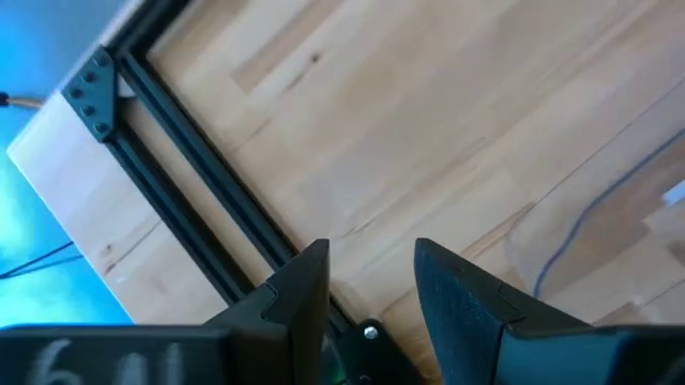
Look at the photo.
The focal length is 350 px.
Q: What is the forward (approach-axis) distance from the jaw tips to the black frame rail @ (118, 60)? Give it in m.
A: The axial distance from the jaws to the black frame rail @ (118, 60) is 0.226 metres.
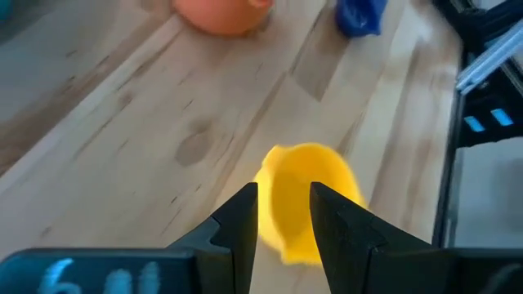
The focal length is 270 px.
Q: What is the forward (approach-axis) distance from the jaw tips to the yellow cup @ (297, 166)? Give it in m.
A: The axial distance from the jaws to the yellow cup @ (297, 166) is 0.054 metres.
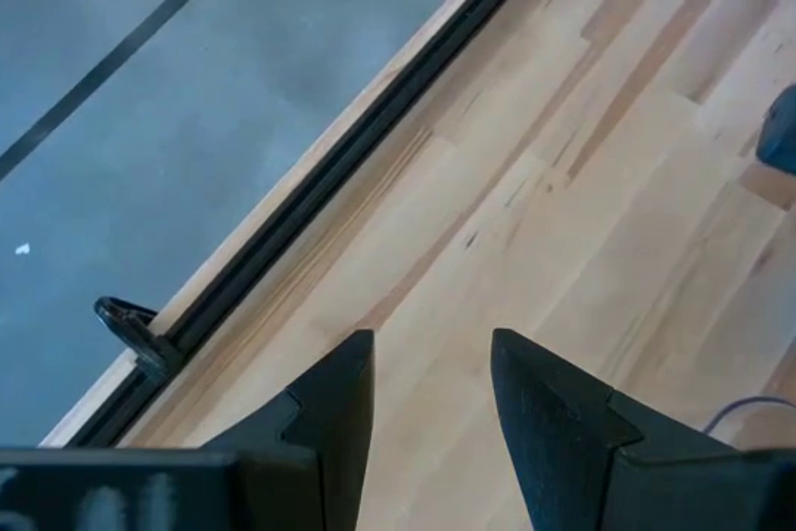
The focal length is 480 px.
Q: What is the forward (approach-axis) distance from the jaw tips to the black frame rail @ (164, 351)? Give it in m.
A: The axial distance from the jaws to the black frame rail @ (164, 351) is 0.192 metres.
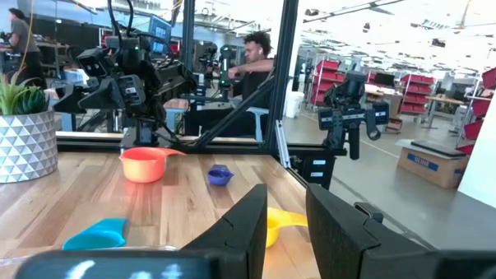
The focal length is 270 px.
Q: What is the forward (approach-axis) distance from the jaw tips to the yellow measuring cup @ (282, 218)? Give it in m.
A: The axial distance from the jaws to the yellow measuring cup @ (282, 218) is 0.257 metres.
